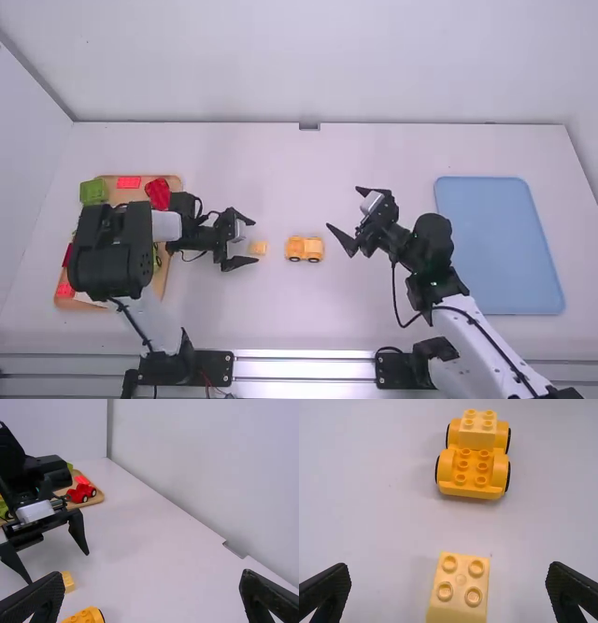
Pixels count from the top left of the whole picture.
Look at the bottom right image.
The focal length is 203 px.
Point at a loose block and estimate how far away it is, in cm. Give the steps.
Position in the image: (458, 614)
Edges: (433, 587), (487, 590)
Size in pixels = √((487 − 433)² + (590 − 587)²) = 54 px
True size ≈ 3.1 cm
Depth = focal length × true size / size in pixels = 203 × 3.1 / 54 = 11.7 cm
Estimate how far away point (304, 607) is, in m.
0.065
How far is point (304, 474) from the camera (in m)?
0.204
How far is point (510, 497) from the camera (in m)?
0.177
